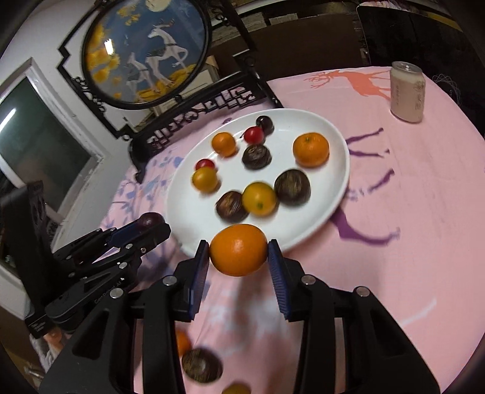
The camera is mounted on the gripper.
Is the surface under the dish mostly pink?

Yes, mostly pink.

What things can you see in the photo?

Gripper, oranges, other small round fruits, white dish, small jar, pink patterned cloth, decorative round piece in a dark frame

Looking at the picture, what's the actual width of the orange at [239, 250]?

37mm

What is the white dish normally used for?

Holding or serving food

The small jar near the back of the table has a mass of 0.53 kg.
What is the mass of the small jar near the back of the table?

The small jar has a mass of 0.53 kg.

